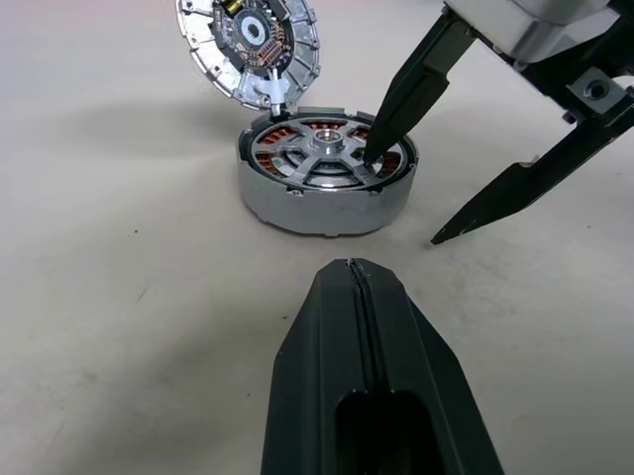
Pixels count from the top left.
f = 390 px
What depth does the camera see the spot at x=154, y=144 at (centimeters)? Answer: 24 centimeters.
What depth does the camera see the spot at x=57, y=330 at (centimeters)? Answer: 14 centimeters.
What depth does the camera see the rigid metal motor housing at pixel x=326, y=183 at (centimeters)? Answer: 18 centimeters.
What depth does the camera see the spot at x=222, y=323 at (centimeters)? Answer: 15 centimeters.
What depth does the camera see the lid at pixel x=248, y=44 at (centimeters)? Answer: 21 centimeters.
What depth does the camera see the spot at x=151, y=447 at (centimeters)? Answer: 11 centimeters.
